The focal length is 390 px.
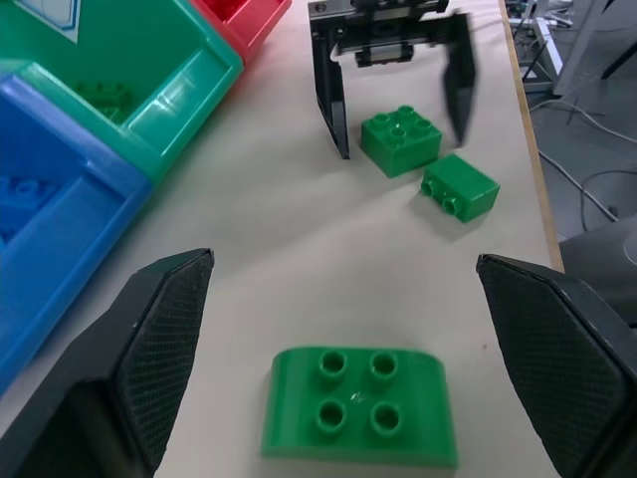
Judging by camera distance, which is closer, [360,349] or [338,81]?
[360,349]

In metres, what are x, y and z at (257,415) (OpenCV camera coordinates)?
(-0.021, 0.061, 0.136)

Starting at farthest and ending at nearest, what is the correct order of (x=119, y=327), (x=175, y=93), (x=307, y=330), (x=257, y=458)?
(x=175, y=93), (x=307, y=330), (x=257, y=458), (x=119, y=327)

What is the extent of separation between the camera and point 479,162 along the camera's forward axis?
21.8 cm

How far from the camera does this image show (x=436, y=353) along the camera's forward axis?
0.477 feet

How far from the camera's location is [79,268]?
0.15 m

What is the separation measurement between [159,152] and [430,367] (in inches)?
5.93

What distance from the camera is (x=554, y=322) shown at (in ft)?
0.23

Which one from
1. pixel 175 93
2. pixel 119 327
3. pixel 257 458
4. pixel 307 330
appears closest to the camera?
pixel 119 327

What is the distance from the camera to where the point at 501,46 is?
310 millimetres

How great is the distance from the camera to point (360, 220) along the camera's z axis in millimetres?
197

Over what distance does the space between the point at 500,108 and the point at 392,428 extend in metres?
0.22

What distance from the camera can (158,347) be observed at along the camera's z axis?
67 mm

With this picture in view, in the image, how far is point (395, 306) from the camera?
0.529 feet

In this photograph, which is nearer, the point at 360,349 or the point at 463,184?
the point at 360,349

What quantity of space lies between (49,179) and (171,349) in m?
0.14

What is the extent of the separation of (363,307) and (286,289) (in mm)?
35

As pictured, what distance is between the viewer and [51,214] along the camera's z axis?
14.7 cm

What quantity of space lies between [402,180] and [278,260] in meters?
0.08

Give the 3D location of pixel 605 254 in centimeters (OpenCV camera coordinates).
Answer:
(27.6, 1.3, 37.1)

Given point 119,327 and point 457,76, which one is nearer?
point 119,327

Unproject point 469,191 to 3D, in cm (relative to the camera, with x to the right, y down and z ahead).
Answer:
(7.2, -2.3, 18.6)
